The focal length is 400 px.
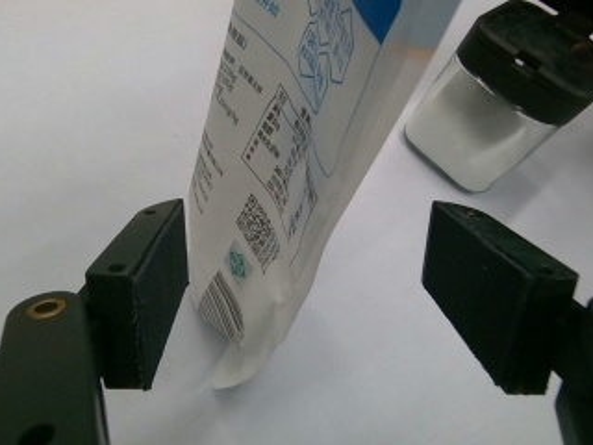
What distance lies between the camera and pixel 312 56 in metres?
0.088

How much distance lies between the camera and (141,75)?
0.825ft

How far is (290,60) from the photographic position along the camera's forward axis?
100 mm

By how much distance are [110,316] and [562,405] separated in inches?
3.16

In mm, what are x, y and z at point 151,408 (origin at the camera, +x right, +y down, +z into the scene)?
(-56, 71, 150)

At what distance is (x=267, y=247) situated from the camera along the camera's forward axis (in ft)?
0.387

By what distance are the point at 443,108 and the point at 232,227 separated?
0.182 metres

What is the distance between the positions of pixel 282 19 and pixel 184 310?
126mm

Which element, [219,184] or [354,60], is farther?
[219,184]

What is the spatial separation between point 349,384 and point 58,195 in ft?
0.535

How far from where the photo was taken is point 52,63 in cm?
23.5

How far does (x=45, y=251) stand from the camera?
17.1cm

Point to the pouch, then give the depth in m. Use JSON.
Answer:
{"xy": [282, 186], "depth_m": 0.109}

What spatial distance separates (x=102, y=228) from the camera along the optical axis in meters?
0.185

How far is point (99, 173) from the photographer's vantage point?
0.661 feet

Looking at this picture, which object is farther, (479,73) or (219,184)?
(479,73)

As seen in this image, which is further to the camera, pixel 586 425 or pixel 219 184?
pixel 219 184

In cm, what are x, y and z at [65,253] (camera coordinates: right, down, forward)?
(-10.4, 1.4, 17.3)
